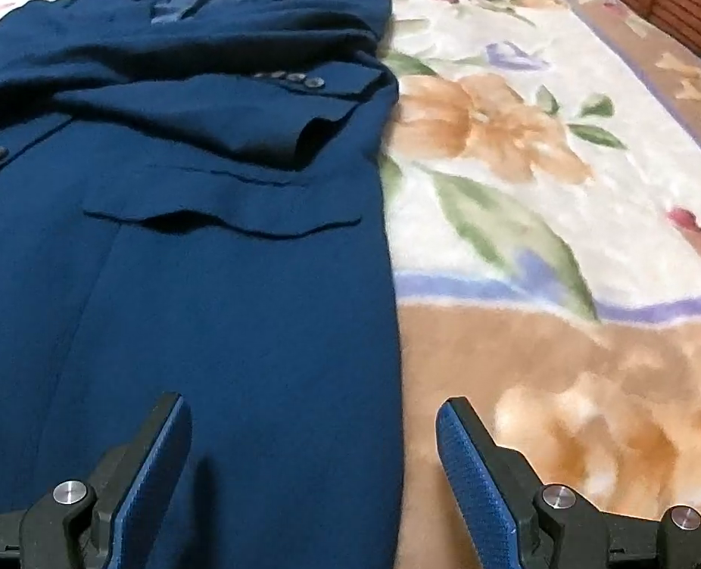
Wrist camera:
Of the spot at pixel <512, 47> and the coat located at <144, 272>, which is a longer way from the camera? The spot at pixel <512, 47> sits farther back.
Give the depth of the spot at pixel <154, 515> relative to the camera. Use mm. Its depth is about 79mm.
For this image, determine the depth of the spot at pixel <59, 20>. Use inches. Somewhere near 14.1in.
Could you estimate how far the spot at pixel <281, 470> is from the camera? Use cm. Somewhere near 12.4cm.
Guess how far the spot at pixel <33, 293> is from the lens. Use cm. That's 14.9cm.
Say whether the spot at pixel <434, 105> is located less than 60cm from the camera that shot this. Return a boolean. True
